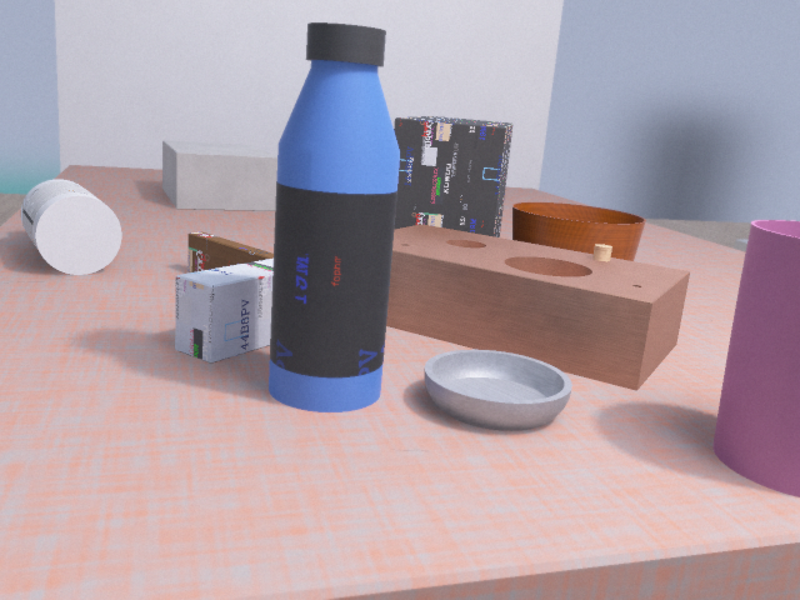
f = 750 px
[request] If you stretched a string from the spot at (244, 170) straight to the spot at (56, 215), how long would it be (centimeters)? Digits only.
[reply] 31.5
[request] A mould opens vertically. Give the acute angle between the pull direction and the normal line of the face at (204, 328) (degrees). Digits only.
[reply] 90
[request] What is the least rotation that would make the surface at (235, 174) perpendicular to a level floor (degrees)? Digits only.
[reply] 0
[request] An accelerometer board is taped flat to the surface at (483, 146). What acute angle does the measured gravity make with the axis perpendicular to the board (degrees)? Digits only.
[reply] 90
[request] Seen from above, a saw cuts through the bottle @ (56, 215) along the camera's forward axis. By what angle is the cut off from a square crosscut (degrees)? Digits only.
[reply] 58
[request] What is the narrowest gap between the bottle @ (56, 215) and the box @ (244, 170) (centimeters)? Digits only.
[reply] 17.8
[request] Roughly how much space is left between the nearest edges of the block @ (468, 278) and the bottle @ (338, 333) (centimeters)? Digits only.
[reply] 7.4
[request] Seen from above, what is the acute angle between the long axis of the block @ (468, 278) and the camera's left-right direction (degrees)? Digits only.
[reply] 31
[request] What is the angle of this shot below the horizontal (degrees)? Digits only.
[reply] 15
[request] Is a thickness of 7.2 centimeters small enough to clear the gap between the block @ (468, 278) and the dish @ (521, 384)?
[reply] No
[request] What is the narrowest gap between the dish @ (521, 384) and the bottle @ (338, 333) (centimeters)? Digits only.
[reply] 1.8
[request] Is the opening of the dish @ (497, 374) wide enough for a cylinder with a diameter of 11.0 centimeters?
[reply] No
